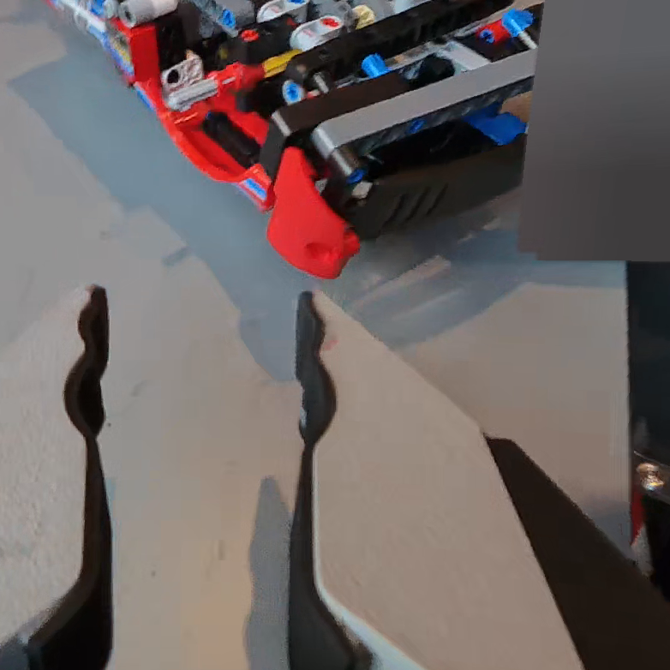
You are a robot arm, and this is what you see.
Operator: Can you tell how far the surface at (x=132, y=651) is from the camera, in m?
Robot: Somewhere near 0.161 m.
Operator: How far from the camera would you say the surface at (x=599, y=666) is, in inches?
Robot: The camera is 2.8 in from the surface at (x=599, y=666).
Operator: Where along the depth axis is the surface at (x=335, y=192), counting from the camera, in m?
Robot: 0.192 m, roughly.
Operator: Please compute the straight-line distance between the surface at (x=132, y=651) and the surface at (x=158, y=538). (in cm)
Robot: Just about 2.9 cm.
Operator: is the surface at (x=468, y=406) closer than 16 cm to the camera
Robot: No
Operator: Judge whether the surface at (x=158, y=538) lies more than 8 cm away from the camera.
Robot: Yes
